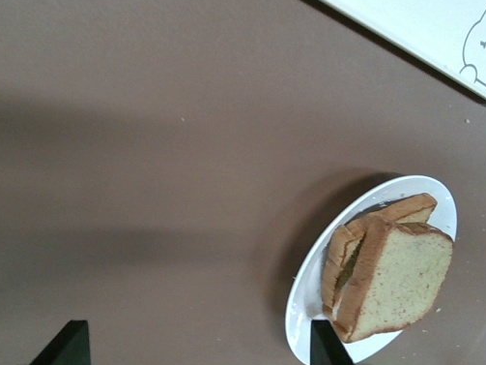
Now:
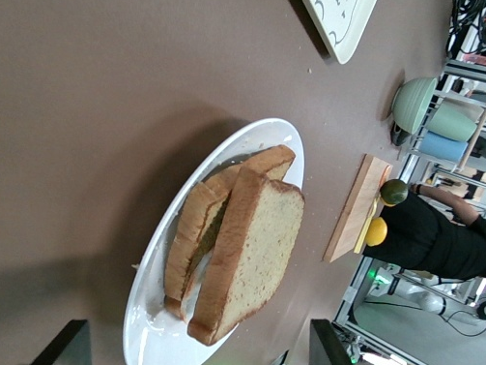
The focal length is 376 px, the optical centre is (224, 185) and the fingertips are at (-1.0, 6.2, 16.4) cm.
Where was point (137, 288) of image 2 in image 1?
[294, 292]
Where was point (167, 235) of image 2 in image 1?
[322, 259]
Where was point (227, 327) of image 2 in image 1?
[363, 333]
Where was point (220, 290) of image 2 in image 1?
[355, 304]
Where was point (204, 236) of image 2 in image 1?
[347, 263]
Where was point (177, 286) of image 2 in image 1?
[329, 296]
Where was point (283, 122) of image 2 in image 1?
[421, 177]
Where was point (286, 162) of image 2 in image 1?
[426, 208]
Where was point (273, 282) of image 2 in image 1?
[418, 308]
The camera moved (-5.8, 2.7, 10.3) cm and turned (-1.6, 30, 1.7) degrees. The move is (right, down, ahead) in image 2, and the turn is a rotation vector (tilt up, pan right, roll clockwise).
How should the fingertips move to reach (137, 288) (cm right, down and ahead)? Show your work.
Match in image 1: (294, 292)
Lens distortion: small
With the camera's turn undone = (294, 292) rotated by (1.6, -30, -1.7) degrees = (95, 285)
Shift in x = 95 - 137 = -42 px
Pixels from centre = 95 - 224 = -129 px
Depth = (focal length * move right - pixels from centre * move ahead) / shift = (376 * (-5.8) - (-129) * 10.3) / (-42) = (-2180.8 - (-1328.7)) / (-42) = -852.1 / (-42) = 20.3 cm
Right of the camera = (x - centre x) * depth / focal length = (137 - 224) * 20.3 / 376 = -4.7 cm
Down from the camera = (y - centre y) * depth / focal length = (288 - 185) * 20.3 / 376 = 5.6 cm
Offset = (right, down, depth) - fingertips = (-4.7, 5.6, 20.3) - (-1.0, 6.2, 16.4) = (-3.7, -0.6, 3.9) cm
Would the fingertips close on that exact spot? no
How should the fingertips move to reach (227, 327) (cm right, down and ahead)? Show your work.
Match in image 1: (363, 333)
Lens distortion: small
With the camera's turn undone = (363, 333) rotated by (1.6, -30, -1.7) degrees = (163, 313)
Shift in x = 163 - 227 = -64 px
Pixels from centre = 163 - 224 = -61 px
Depth = (focal length * move right - pixels from centre * move ahead) / shift = (376 * (-5.8) - (-61) * 10.3) / (-64) = (-2180.8 - (-628.3)) / (-64) = -1552.5 / (-64) = 24.3 cm
Right of the camera = (x - centre x) * depth / focal length = (227 - 224) * 24.3 / 376 = 0.2 cm
Down from the camera = (y - centre y) * depth / focal length = (327 - 185) * 24.3 / 376 = 9.2 cm
Offset = (right, down, depth) - fingertips = (0.2, 9.2, 24.3) - (-1.0, 6.2, 16.4) = (1.2, 3.0, 7.9) cm
Would the fingertips close on that exact spot? no
